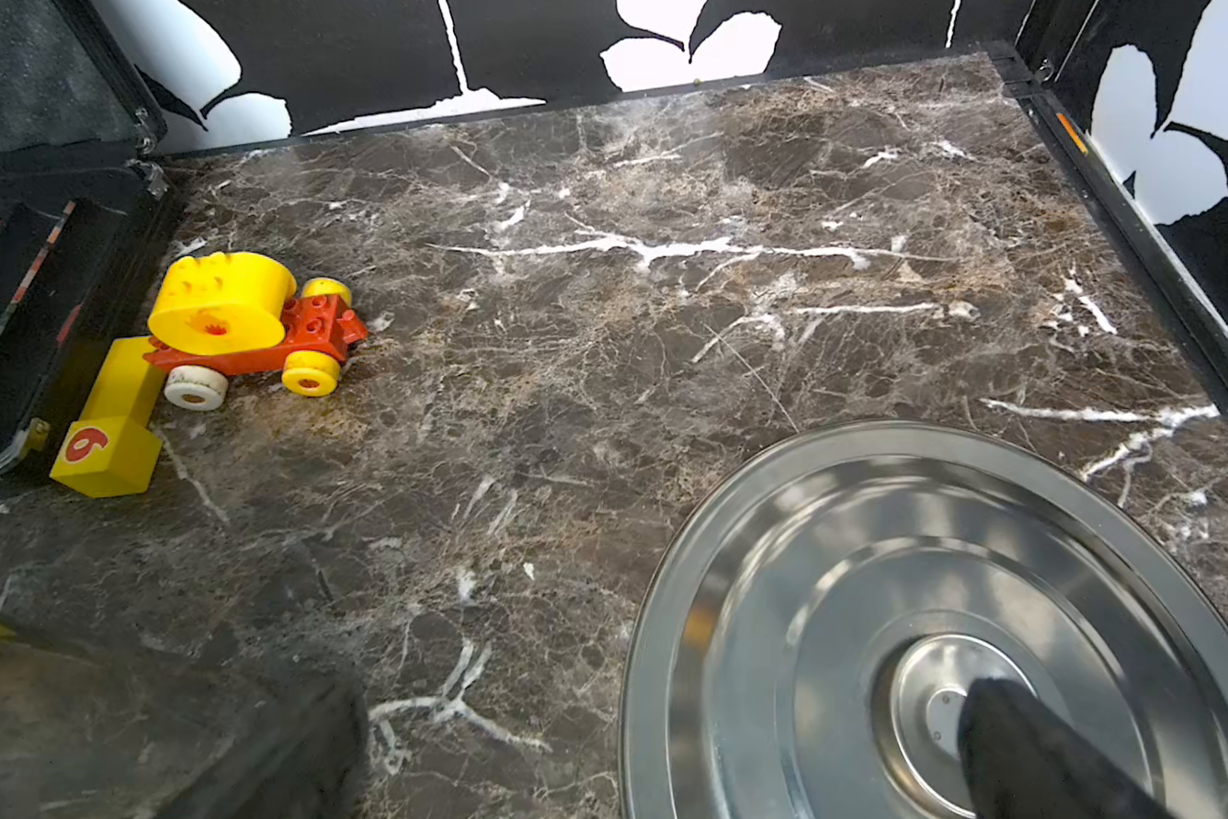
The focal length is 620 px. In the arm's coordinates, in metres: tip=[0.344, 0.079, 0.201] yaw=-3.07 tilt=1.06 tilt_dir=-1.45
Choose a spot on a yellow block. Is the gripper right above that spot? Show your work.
Yellow block: pixel (218, 306)
Where the gripper would land: (698, 765)
Offset right in the picture ≈ -0.231 m
Offset up in the picture ≈ 0.179 m
Picture right, in the arm's axes = (cos(yaw), sin(yaw)) = (cos(-3.07), sin(-3.07)) = (-0.997, -0.072)
Picture up, in the arm's axes = (-sin(yaw), cos(yaw)) = (0.072, -0.997)
Move = offset right × picture right + offset up × picture up = -0.231 × (-0.997, -0.072) + 0.179 × (0.072, -0.997) = (0.243, -0.162) m
Target = tip + move = (0.344, 0.079) + (0.243, -0.162) = (0.587, -0.083) m
Length of the move = √(0.243² + (-0.162)²) = 0.292 m
Lined up (within 0.02 m)? 0.292 ≥ 0.02, so no
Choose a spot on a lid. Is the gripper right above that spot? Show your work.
Lid: pixel (898, 563)
Where the gripper would land: (698, 765)
Offset right in the picture ≈ 0.091 m
Offset up in the picture ≈ 0.072 m
Picture right, in the arm's axes = (cos(yaw), sin(yaw)) = (cos(-3.07), sin(-3.07)) = (-0.997, -0.072)
Picture up, in the arm's axes = (-sin(yaw), cos(yaw)) = (0.072, -0.997)
Move = offset right × picture right + offset up × picture up = 0.091 × (-0.997, -0.072) + 0.072 × (0.072, -0.997) = (-0.086, -0.078) m
Target = tip + move = (0.344, 0.079) + (-0.086, -0.078) = (0.258, 0.001) m
Length of the move = √((-0.086)² + (-0.078)²) = 0.116 m
Lined up (within 0.02 m)? 0.116 ≥ 0.02, so no
